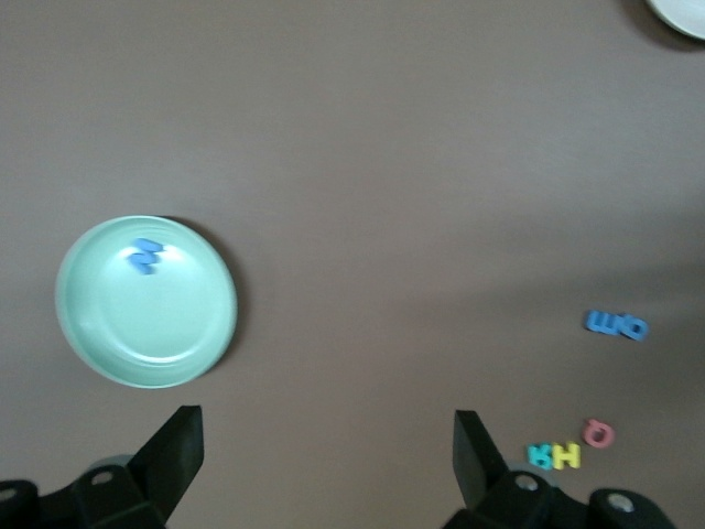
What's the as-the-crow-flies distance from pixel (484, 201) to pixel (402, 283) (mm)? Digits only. 132
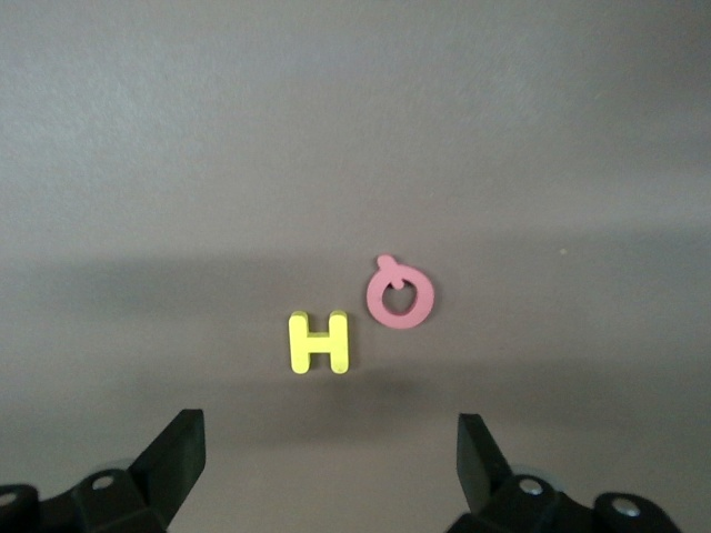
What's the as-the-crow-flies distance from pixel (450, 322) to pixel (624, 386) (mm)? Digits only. 99
